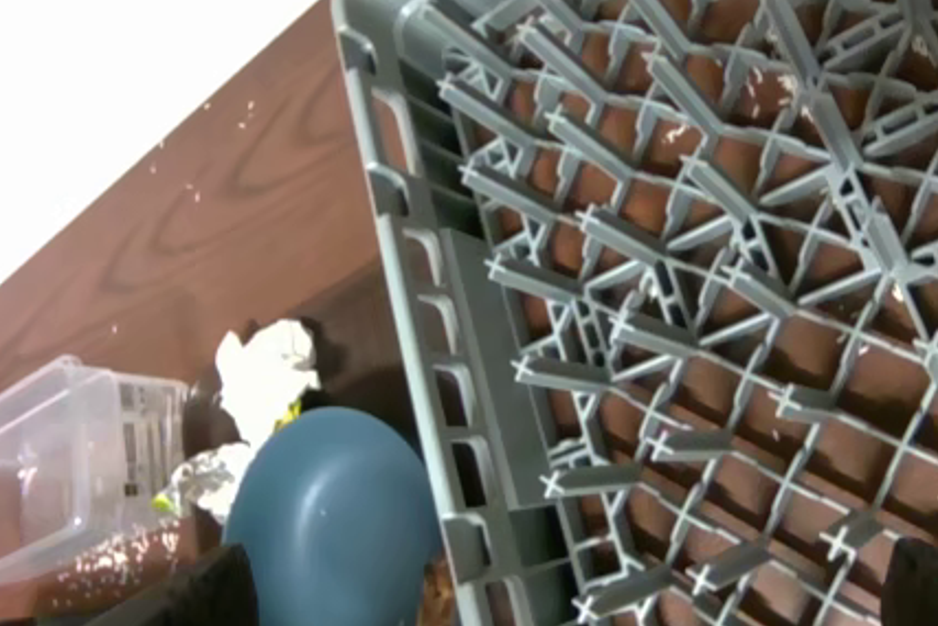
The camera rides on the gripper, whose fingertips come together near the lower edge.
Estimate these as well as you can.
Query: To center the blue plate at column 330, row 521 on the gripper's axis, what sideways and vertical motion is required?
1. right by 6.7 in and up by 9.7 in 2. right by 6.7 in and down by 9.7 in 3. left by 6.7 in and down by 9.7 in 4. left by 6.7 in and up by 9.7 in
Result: 3
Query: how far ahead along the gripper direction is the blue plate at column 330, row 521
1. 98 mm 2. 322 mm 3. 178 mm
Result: 2
